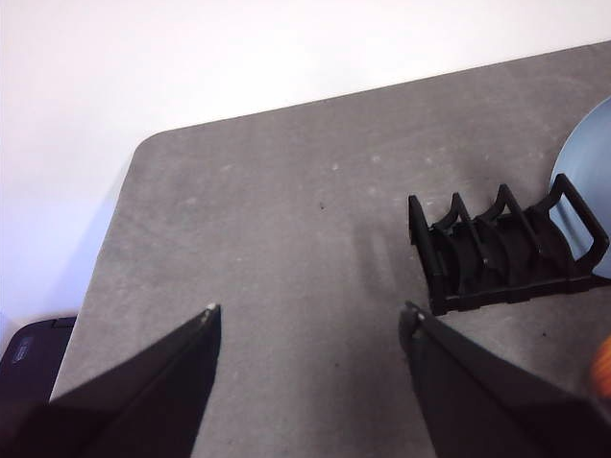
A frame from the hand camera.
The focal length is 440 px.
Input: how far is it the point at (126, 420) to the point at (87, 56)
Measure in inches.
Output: 32.8
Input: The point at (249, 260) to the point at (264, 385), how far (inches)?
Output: 7.2
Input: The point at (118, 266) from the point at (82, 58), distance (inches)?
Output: 15.1
